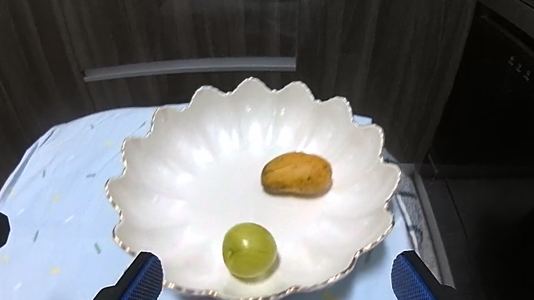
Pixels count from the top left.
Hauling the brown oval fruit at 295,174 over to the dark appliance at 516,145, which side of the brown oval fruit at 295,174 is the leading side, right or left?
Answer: Right.
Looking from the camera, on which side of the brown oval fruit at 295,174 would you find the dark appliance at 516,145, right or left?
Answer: Right.
